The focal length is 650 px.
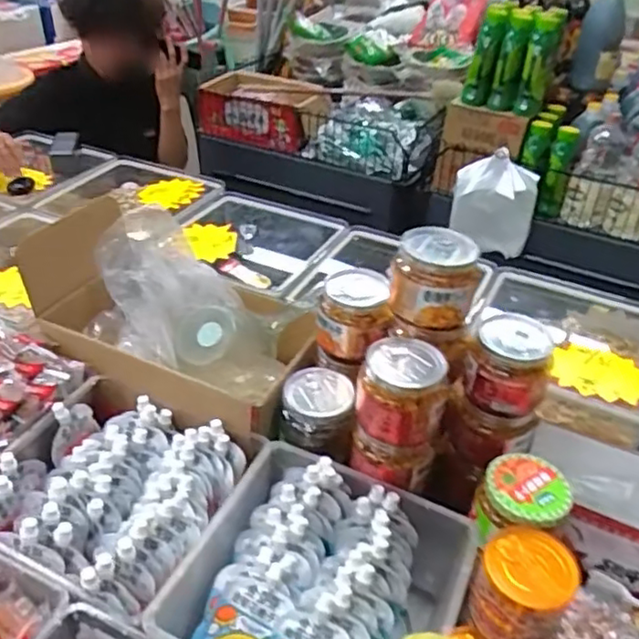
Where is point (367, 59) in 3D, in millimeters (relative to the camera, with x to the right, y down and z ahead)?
(158, -856, 2146)

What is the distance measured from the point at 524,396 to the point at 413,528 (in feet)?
0.72

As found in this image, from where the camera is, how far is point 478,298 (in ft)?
3.73

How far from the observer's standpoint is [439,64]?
215.4cm

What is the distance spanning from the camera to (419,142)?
1.93 meters

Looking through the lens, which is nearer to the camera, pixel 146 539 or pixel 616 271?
pixel 146 539

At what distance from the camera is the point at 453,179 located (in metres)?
1.74

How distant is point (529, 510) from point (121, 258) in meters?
0.71

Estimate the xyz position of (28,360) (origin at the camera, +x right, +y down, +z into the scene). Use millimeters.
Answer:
(-405, 57, 906)

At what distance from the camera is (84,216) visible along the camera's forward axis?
1.03m

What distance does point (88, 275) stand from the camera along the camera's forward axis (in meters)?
1.05

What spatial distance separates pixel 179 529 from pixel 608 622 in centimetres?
50.8

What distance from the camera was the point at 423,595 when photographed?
33.55 inches

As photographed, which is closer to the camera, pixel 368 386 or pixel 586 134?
pixel 368 386

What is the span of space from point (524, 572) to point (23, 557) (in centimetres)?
54.6

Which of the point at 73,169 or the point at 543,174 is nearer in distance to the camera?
the point at 73,169

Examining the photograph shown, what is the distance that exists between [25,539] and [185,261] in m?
0.52

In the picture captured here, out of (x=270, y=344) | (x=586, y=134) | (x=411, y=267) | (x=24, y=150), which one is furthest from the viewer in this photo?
(x=586, y=134)

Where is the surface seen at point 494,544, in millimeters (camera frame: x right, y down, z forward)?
(194, 250, 724)

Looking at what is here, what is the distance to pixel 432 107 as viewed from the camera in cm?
203.3

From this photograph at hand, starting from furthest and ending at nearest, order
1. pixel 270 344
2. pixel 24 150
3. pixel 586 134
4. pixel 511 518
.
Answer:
pixel 586 134 → pixel 24 150 → pixel 270 344 → pixel 511 518

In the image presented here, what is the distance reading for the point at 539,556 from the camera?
704mm

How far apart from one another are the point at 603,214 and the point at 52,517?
1423mm
